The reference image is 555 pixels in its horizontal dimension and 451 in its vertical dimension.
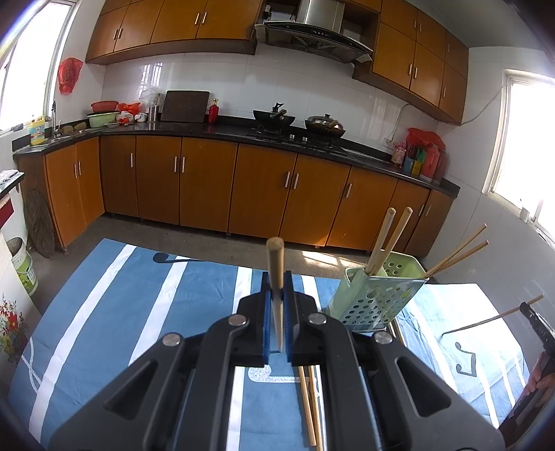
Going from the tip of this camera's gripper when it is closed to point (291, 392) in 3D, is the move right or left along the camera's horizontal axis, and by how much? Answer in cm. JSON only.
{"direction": "right", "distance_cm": 2.1}

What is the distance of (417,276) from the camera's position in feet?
0.944

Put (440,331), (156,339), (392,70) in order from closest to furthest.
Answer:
(156,339), (440,331), (392,70)

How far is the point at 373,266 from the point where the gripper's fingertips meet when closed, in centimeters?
16.7

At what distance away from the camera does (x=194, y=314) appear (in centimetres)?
30.4

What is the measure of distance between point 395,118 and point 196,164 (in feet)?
6.110

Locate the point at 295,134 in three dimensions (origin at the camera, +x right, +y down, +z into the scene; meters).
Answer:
(0.141, -0.705, 1.530)

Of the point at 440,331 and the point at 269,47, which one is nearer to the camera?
the point at 440,331

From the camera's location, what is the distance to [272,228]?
1.574 m

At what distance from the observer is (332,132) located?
1413mm

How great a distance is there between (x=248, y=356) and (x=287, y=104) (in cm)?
191.3

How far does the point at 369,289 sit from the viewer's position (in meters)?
0.267

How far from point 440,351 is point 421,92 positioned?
6.216 feet

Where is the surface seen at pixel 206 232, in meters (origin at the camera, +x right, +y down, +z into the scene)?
(-0.551, 0.045, 1.617)

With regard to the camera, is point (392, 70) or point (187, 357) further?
point (392, 70)

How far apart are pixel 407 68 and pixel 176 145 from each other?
74.24 inches

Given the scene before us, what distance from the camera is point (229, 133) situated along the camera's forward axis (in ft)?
4.215

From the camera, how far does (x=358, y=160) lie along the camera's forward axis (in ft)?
4.622

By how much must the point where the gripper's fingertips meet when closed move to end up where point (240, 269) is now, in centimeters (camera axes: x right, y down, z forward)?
(-7.4, 5.2, 29.4)

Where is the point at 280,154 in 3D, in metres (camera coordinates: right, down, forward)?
(0.022, -0.458, 1.299)

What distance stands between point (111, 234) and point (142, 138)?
0.759 metres

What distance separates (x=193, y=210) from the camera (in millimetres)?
1464

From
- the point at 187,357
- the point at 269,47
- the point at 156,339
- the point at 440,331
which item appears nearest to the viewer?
the point at 187,357

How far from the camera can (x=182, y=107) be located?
1.513 meters

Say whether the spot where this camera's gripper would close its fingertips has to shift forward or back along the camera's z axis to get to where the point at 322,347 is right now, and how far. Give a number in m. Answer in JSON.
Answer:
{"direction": "back", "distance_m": 0.062}

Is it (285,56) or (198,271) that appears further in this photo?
(285,56)

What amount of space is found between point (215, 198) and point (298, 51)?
1455 mm
